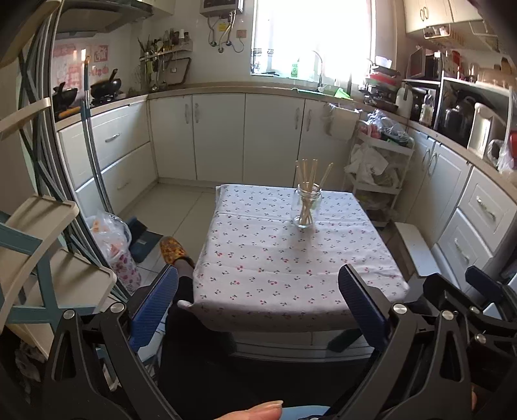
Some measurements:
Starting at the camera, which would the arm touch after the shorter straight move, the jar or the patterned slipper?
The jar
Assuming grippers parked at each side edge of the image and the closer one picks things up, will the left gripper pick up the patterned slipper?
Yes
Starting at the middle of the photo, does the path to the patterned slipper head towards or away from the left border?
Towards
